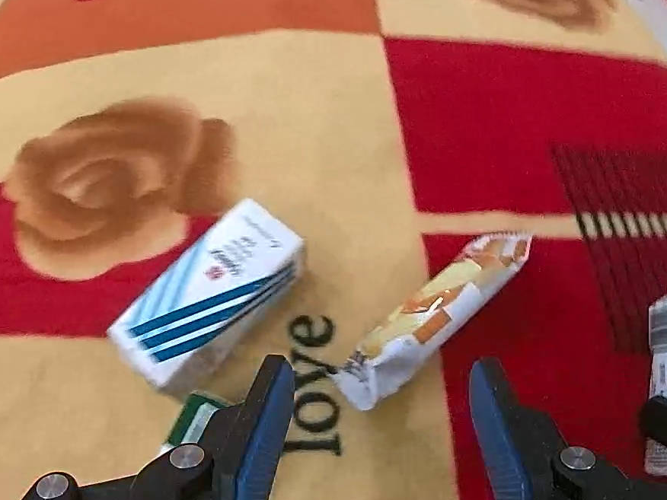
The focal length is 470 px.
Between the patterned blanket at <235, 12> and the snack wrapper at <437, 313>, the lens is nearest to the snack wrapper.
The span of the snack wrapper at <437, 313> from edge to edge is 1.9 centimetres.
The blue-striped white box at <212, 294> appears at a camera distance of 14.7 centimetres.
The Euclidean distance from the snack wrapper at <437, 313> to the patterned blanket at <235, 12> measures 22.9 centimetres.
